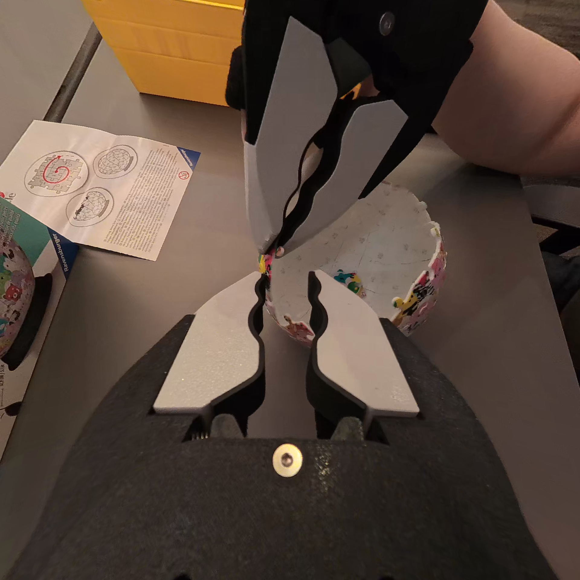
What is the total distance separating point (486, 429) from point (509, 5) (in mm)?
2871

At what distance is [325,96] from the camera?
0.098 metres

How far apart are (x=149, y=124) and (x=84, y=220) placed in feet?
0.489

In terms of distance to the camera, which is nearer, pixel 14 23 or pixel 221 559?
pixel 221 559

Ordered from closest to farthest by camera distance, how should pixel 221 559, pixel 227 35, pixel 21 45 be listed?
pixel 221 559 → pixel 227 35 → pixel 21 45

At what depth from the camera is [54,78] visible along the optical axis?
322 millimetres

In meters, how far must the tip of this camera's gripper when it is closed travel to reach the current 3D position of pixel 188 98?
0.322

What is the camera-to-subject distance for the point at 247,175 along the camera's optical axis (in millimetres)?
112

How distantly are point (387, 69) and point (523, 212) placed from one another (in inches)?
12.20

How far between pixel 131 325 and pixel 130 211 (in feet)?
0.414

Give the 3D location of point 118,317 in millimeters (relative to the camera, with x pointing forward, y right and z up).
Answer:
(230, -162, -26)

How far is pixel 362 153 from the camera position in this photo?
115mm

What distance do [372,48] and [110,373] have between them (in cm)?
28.0

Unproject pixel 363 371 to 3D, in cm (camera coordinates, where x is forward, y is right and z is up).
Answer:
(7.3, 2.2, -2.4)

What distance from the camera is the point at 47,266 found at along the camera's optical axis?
217mm

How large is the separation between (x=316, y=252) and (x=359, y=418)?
0.501ft

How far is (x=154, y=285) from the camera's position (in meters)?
0.242

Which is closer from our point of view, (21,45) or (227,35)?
(227,35)

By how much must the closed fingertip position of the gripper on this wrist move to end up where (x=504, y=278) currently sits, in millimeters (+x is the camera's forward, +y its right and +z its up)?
(121, 234, 4)

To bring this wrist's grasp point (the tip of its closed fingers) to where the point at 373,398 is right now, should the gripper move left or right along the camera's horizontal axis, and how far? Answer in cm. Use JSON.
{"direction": "right", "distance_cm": 2.3}

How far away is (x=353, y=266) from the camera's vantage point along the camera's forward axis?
0.202 meters

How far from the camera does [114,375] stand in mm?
214

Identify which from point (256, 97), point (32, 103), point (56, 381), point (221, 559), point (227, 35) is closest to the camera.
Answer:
point (221, 559)

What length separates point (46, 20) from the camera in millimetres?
357

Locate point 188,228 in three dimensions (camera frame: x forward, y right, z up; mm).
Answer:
(263, -109, 66)

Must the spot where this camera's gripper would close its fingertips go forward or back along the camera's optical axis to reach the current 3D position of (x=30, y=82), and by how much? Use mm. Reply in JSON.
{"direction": "forward", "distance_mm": 174}
